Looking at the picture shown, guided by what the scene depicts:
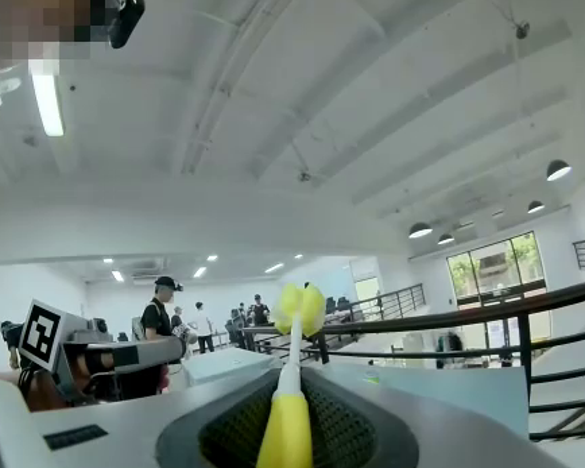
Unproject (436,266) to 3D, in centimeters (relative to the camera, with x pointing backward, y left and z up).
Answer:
(-667.3, -540.3, -103.7)

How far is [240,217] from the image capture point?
11.522ft

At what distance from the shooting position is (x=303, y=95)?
252.5 centimetres

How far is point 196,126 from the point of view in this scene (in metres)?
2.27

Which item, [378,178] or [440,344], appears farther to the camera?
[440,344]

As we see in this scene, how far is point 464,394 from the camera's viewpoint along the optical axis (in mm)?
494

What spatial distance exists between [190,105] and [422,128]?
373.6 cm

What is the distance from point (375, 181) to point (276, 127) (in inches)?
117.23

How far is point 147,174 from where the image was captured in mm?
2742

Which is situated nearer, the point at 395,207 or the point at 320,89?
the point at 320,89

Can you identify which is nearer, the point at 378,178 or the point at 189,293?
the point at 378,178

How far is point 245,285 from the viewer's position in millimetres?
6875

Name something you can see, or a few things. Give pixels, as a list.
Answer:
- brush (282, 460)

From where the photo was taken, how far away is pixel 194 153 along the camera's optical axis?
2.69m

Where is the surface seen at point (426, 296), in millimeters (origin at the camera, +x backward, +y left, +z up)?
(-6858, -5280, -2249)

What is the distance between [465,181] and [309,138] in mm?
4370

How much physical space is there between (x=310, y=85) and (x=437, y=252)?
685.3 centimetres

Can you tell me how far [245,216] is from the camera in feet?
11.80
